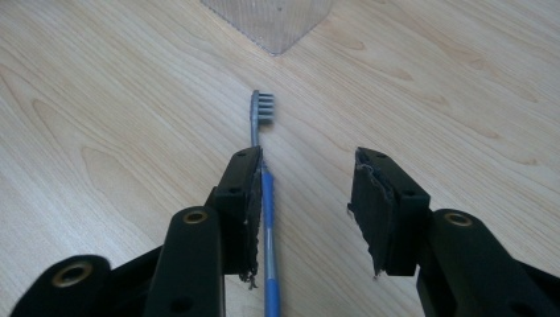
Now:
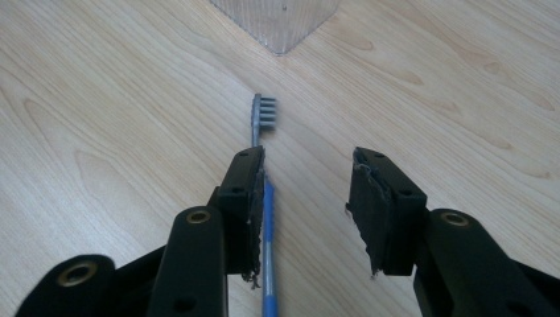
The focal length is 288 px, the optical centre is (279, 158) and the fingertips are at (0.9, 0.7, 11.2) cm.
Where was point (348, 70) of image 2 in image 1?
[341, 68]
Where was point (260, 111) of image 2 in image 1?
[259, 106]
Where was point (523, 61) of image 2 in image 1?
[506, 57]
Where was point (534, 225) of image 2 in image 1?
[523, 208]
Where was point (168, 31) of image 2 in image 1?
[169, 34]
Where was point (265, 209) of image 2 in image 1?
[265, 198]
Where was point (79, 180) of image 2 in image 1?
[86, 174]
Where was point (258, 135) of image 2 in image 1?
[257, 129]
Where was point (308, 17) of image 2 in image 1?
[302, 21]
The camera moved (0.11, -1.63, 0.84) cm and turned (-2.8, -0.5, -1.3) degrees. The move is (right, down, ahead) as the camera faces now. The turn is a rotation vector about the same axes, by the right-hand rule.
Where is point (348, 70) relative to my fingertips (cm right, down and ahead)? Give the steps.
Same point in image 1: (341, 68)
Lens distortion: small
Without the rotation = (341, 68) rotated by (2.8, 0.5, 1.3) degrees = (347, 54)
Shift in y = 54 - 70 = -16 px
Pixels from centre = 54 - 158 = -104 px
Depth = (focal length * move down - pixels from centre * move ahead) / shift = (288 * (-1.63) - (-104) * 0.84) / (-16) = (-469.44 - (-87.36)) / (-16) = -382.08 / (-16) = 23.9 cm
Right of the camera = (x - centre x) * depth / focal length = (348 - 279) * 23.9 / 288 = 5.7 cm
Down from the camera = (y - centre y) * depth / focal length = (70 - 158) * 23.9 / 288 = -7.3 cm
From the fingertips = (right, down, depth) - fingertips = (5.7, -7.3, 23.9) - (0.9, 0.7, 11.2) = (4.8, -8.0, 12.7) cm
Between the fingers? no
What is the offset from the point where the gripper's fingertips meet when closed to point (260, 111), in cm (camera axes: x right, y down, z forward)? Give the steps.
Same point in image 1: (259, 106)
Lens distortion: small
Without the rotation = (259, 106) rotated by (2.8, 0.5, 1.3) degrees = (263, 91)
Shift in y = 91 - 111 = -20 px
Pixels from centre = 91 - 158 = -67 px
Depth = (focal length * move down - pixels from centre * move ahead) / shift = (288 * (-1.63) - (-67) * 0.84) / (-20) = (-469.44 - (-56.28)) / (-20) = -413.16 / (-20) = 20.7 cm
Right of the camera = (x - centre x) * depth / focal length = (260 - 279) * 20.7 / 288 = -1.4 cm
Down from the camera = (y - centre y) * depth / focal length = (111 - 158) * 20.7 / 288 = -3.4 cm
From the fingertips = (right, down, depth) - fingertips = (-1.4, -3.4, 20.7) - (0.9, 0.7, 11.2) = (-2.3, -4.1, 9.5) cm
Between the fingers? no
